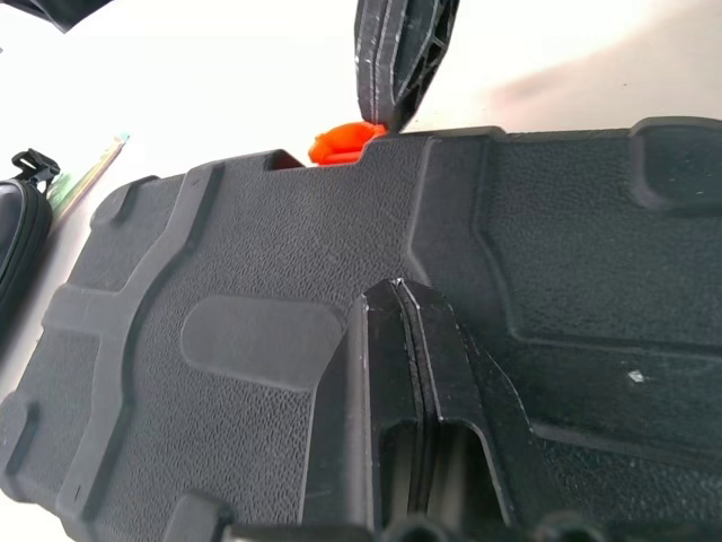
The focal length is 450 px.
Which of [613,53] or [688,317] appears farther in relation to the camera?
[613,53]

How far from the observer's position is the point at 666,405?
3.14 inches

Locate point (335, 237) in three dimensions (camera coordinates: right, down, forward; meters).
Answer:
(-0.007, -0.010, 0.122)

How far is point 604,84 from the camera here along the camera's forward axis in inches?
6.67

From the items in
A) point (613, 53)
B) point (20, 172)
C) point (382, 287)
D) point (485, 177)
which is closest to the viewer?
point (382, 287)

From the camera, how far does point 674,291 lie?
0.09 meters

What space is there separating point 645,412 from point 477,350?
0.04 meters

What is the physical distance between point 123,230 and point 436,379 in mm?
162

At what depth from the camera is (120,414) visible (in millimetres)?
139

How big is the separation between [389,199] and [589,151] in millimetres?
50

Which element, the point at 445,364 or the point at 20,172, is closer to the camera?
the point at 445,364

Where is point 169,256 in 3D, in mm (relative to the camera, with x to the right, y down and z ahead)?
(-65, -6, 151)

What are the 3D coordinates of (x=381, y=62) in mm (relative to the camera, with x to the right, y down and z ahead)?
(7, -65, 137)

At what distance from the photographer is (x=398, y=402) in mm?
60

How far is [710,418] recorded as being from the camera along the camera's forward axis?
0.252 ft

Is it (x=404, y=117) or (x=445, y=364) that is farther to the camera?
(x=404, y=117)

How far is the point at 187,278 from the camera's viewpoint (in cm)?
14.6

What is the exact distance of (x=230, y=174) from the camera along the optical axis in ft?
0.51

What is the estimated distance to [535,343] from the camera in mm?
93

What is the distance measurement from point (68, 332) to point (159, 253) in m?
0.06

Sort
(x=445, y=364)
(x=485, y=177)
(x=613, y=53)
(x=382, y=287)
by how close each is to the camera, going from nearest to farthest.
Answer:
(x=445, y=364) → (x=382, y=287) → (x=485, y=177) → (x=613, y=53)

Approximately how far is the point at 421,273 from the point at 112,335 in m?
0.12

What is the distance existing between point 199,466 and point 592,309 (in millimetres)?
104
